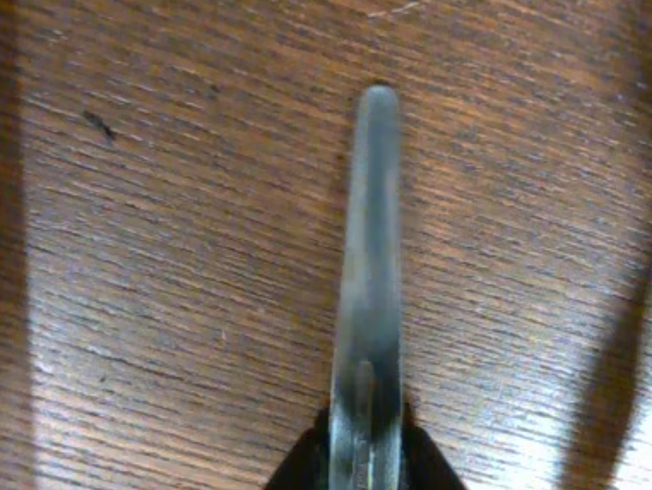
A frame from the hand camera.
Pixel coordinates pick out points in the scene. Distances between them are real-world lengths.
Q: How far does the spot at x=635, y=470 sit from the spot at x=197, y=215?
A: ~9.0 cm.
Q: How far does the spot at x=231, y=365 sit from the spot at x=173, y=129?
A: ~3.9 cm.
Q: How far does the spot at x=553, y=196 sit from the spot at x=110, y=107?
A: ~6.8 cm.
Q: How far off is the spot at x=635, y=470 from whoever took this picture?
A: ~9.7 cm.
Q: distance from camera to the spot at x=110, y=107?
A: ~8.5 cm.
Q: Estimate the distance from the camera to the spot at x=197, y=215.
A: ~8.8 cm.
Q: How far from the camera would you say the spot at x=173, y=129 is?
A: ~8.5 cm.
